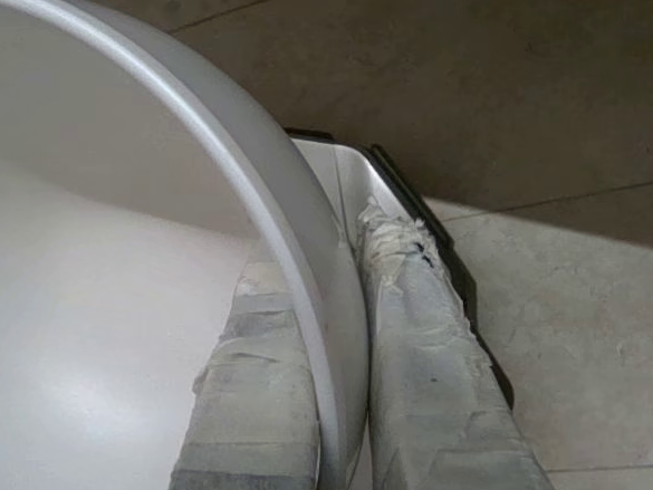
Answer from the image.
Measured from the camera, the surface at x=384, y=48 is 95.3 centimeters away.
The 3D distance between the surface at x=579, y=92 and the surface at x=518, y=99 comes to 7.0 centimeters.
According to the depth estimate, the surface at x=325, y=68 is 98.4 centimeters from the camera.
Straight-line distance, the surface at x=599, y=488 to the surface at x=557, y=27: 57.1 centimeters.
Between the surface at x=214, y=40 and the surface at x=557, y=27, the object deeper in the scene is the surface at x=214, y=40.
